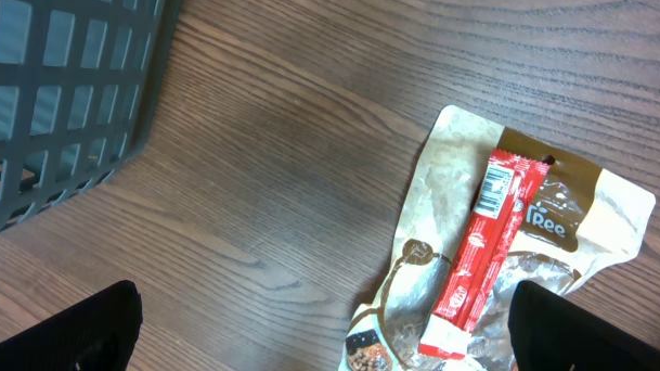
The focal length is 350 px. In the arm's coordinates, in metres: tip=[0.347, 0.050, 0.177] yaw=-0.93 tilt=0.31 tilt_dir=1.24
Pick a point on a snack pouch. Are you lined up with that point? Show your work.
Snack pouch: at (583, 226)
Going straight down, the gripper lands at: (360, 174)
Gap right in the image ≈ 0.149 m
Gap up in the image ≈ -0.024 m
Image right, in the arm's axes = (cos(yaw), sin(yaw)) = (cos(-0.93), sin(-0.93)) = (0.598, -0.802)
Image up, in the arm's axes = (-sin(yaw), cos(yaw)) = (0.802, 0.598)
Move = gap right * image right + gap up * image up = 0.149 * (0.598, -0.802) + (-0.024) * (0.802, 0.598) = (0.070, -0.134) m
New position = tip + move = (0.347, 0.050) + (0.070, -0.134) = (0.417, -0.084) m
Length of the move = sqrt(0.070^2 + (-0.134)^2) = 0.151 m
Lined up (within 0.02 m)? 0.151 >= 0.02, so no
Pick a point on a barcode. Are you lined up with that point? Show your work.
Barcode: at (499, 175)
Going straight down, the gripper lands at: (360, 174)
Gap right in the image ≈ 0.088 m
Gap up in the image ≈ 0.011 m
Image right, in the arm's axes = (cos(yaw), sin(yaw)) = (cos(-0.93), sin(-0.93)) = (0.598, -0.802)
Image up, in the arm's axes = (-sin(yaw), cos(yaw)) = (0.802, 0.598)
Move = gap right * image right + gap up * image up = 0.088 * (0.598, -0.802) + 0.011 * (0.802, 0.598) = (0.061, -0.064) m
New position = tip + move = (0.347, 0.050) + (0.061, -0.064) = (0.408, -0.014) m
Length of the move = sqrt(0.061^2 + (-0.064)^2) = 0.088 m
Lined up (within 0.02 m)? 0.088 >= 0.02, so no
